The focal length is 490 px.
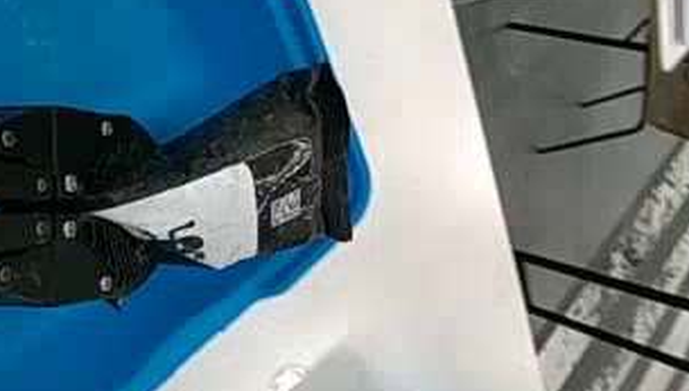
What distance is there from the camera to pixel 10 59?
206 mm

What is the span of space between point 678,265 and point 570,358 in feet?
5.273

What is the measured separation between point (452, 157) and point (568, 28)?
1922 millimetres

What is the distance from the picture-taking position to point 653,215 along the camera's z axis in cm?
312.8

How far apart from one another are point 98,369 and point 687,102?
6.528 ft

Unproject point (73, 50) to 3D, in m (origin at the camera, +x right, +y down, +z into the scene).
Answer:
(-0.126, -0.067, 0.222)

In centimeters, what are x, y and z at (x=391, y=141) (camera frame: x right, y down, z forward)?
(3.5, -4.1, 37.2)

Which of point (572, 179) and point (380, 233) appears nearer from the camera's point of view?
point (380, 233)

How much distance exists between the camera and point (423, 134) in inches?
15.56

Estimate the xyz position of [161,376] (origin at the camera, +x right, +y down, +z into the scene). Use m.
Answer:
(-0.079, 0.078, 0.204)

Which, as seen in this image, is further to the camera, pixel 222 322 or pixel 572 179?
pixel 572 179

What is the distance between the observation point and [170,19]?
0.245 m

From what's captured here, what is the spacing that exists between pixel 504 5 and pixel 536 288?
1.266 metres

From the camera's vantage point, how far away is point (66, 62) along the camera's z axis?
0.221 meters

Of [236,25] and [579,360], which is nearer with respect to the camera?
[236,25]

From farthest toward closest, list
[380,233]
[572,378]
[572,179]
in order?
[572,378] → [572,179] → [380,233]

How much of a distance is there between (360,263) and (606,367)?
3287 millimetres

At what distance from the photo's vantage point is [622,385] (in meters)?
3.324

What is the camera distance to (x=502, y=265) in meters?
0.513

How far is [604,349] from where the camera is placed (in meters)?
2.982

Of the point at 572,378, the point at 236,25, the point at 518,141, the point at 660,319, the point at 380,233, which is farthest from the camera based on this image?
the point at 660,319

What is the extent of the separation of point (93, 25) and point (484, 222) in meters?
0.370

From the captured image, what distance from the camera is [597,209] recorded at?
256.8 centimetres
